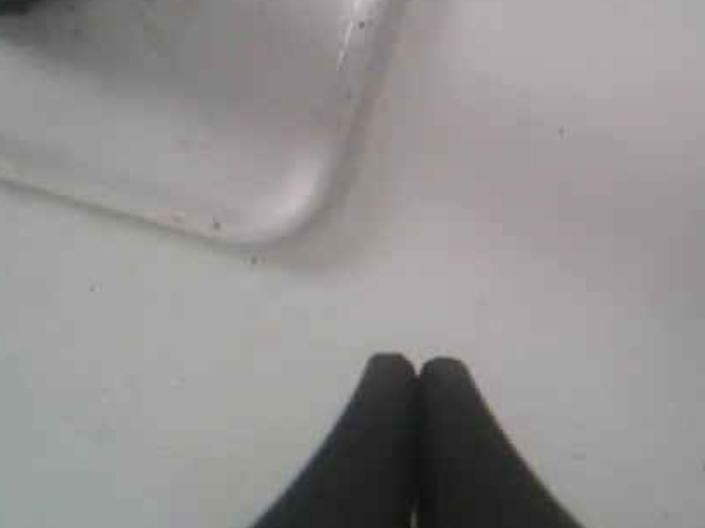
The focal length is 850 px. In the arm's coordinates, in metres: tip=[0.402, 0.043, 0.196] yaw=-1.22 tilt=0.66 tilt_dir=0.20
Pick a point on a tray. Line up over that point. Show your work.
Tray: at (215, 81)
Spot straight below the gripper: (341, 445)
Gap right in the picture ≈ -0.054 m
Gap up in the picture ≈ 0.135 m
Picture right, in the arm's axes = (cos(yaw), sin(yaw)) = (cos(-1.22), sin(-1.22)) = (0.344, -0.939)
Picture up, in the arm's axes = (-sin(yaw), cos(yaw)) = (0.939, 0.344)
Move = gap right × picture right + gap up × picture up = -0.054 × (0.344, -0.939) + 0.135 × (0.939, 0.344) = (0.108, 0.097) m
New position = tip + move = (0.402, 0.043) + (0.108, 0.097) = (0.510, 0.140) m
Length of the move = √(0.108² + 0.097²) = 0.145 m
Lined up before moving (within 0.02 m)? 0.145 ≥ 0.02, so no
